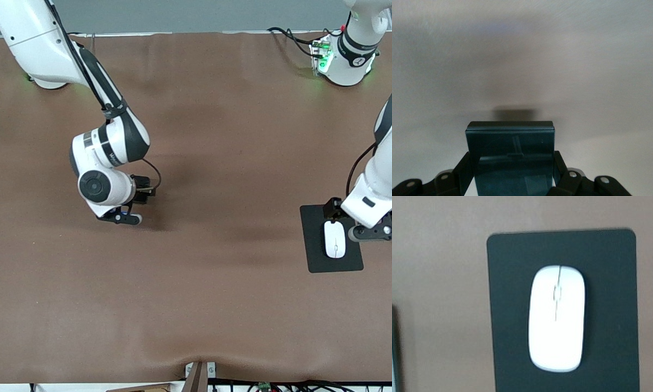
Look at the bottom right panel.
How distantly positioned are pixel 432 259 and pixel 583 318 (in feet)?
0.605

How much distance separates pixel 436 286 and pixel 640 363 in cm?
24.5

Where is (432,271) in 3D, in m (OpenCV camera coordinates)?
(-0.099, -0.025, 0.459)

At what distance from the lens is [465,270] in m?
0.448

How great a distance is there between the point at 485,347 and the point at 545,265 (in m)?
0.118

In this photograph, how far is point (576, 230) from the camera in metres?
0.410

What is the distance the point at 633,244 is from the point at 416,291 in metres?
0.251

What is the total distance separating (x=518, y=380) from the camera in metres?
0.449

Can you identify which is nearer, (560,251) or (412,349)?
(560,251)

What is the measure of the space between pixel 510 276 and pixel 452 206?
0.328 ft

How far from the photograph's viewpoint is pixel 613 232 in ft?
1.312

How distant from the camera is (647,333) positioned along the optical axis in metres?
0.405

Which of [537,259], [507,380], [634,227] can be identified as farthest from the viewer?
[507,380]

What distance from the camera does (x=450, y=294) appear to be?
45.7 centimetres

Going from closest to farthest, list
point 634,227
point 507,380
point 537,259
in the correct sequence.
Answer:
point 634,227 < point 537,259 < point 507,380

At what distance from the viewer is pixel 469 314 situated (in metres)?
0.454

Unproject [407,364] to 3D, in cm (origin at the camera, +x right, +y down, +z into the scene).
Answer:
(-13.1, 8.2, 48.2)

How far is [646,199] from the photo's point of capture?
0.387m

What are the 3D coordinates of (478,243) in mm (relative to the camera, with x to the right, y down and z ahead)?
(-47, -56, 440)

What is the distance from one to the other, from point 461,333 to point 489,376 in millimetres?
58

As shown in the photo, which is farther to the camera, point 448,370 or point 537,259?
point 448,370

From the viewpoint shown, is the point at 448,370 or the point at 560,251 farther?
the point at 448,370

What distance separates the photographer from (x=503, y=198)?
1.399 feet
